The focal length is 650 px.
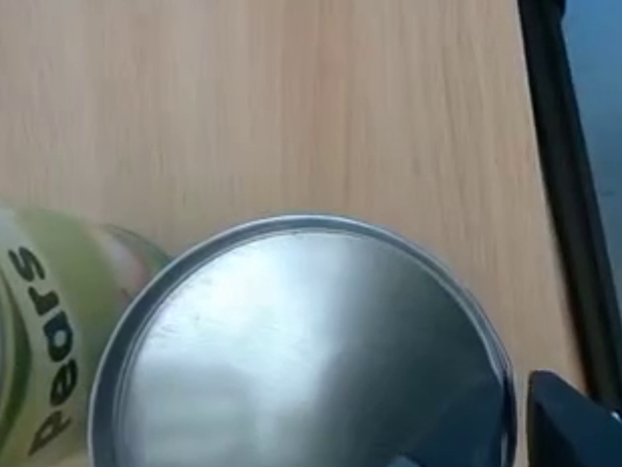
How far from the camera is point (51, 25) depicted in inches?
8.94

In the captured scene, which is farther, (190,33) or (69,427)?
(190,33)

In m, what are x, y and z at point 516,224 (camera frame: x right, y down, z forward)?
(0.065, -0.003, 0.199)

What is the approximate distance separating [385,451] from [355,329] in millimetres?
20

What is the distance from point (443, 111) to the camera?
8.13 inches

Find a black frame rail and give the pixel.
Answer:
(570, 158)

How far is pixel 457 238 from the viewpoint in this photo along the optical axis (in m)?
0.201

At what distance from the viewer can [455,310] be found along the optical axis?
3.99 inches

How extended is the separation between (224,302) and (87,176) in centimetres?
12.8

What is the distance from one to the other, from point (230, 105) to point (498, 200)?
8.9 centimetres

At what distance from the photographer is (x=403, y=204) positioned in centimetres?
20.5

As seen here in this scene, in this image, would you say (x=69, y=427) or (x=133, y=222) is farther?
(x=133, y=222)

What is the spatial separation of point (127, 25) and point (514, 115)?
0.409ft

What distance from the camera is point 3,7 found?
229mm

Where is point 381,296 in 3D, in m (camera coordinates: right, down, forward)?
(0.011, 0.010, 0.104)

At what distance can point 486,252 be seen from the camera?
7.83 inches

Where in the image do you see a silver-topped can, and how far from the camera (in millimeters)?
[298, 391], 103 millimeters

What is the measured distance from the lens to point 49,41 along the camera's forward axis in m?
0.227
